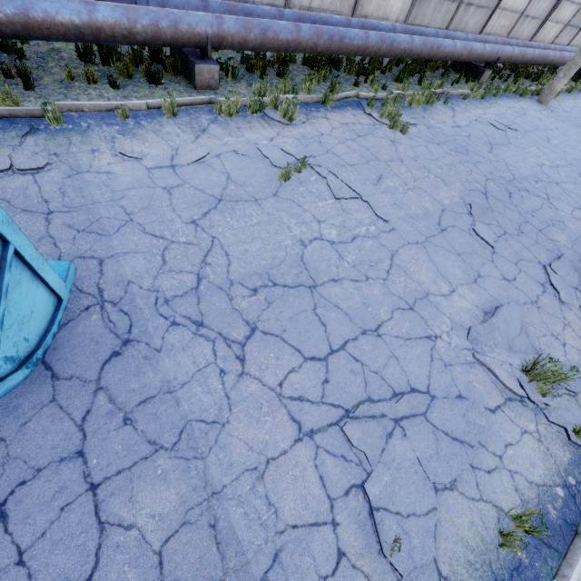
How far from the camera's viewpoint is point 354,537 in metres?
2.68

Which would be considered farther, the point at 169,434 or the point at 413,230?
the point at 413,230

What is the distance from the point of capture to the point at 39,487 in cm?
240

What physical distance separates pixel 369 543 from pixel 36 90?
28.1ft

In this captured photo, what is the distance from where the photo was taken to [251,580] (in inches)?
93.3

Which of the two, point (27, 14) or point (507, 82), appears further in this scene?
point (507, 82)

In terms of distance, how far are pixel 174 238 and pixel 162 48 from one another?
20.3 ft

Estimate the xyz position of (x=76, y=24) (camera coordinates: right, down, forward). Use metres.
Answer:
(-3.63, -4.51, 4.94)

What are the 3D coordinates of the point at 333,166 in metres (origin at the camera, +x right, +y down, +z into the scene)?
(0.92, -2.65, 6.20)

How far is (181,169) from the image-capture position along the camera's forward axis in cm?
504

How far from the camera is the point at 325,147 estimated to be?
6578 mm

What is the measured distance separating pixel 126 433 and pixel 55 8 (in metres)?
6.67

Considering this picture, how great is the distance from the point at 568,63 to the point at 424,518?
18.0 metres

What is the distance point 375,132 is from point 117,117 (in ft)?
19.5

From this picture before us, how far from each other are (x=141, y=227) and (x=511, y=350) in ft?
18.9

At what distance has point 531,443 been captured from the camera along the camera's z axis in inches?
142

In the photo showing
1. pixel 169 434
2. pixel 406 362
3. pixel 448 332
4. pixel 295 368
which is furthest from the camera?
pixel 448 332

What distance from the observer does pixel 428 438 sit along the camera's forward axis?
3.33 meters

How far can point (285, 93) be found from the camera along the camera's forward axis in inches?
286

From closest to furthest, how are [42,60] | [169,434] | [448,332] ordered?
[169,434], [448,332], [42,60]

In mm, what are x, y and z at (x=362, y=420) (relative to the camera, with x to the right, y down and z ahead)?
(821, 1481, 3303)

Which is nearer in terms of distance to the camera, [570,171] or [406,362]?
[406,362]

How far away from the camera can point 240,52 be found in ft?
27.8
